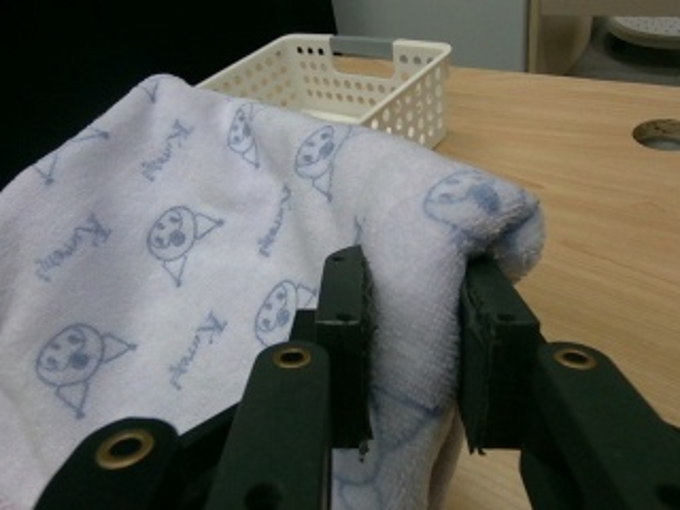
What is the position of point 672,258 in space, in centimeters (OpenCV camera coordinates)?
(20.6, 0.2, 27.3)

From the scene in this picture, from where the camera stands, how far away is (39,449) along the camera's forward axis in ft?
0.470

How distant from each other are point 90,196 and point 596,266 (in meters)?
0.278

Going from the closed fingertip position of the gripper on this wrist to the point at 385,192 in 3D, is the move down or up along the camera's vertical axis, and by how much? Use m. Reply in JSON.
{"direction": "up", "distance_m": 0.020}

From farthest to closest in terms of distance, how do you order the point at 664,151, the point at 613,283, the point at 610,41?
1. the point at 610,41
2. the point at 664,151
3. the point at 613,283

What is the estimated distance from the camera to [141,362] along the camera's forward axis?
148mm

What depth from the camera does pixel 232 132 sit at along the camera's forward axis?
6.91 inches

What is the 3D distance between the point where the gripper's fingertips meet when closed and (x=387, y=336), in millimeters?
26

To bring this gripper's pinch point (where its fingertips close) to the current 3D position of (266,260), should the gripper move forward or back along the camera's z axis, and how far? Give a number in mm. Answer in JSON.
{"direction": "forward", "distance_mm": 35}

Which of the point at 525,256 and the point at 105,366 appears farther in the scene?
the point at 105,366

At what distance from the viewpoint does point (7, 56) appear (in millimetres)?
878

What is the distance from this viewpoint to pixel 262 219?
6.25 inches

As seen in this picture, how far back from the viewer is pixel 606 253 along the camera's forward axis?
0.945ft

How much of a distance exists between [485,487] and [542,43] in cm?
148.5

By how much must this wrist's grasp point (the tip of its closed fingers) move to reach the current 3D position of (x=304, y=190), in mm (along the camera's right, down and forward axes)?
(-25, -26, 29)

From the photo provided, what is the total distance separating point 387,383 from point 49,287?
0.132 metres

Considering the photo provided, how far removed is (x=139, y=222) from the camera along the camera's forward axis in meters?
0.174

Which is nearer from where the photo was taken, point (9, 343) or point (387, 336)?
point (387, 336)

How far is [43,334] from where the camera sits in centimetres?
15.6

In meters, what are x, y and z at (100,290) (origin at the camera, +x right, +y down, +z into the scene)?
(-0.083, 0.012, 0.165)

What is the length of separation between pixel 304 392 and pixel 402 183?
51 mm

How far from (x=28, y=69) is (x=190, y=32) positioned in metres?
0.363

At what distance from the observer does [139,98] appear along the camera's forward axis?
0.623ft

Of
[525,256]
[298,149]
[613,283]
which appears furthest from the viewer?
[613,283]

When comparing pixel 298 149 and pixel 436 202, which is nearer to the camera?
pixel 436 202

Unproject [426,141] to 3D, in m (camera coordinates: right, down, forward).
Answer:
(0.076, -0.099, 0.400)

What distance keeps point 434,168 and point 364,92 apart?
1.317 ft
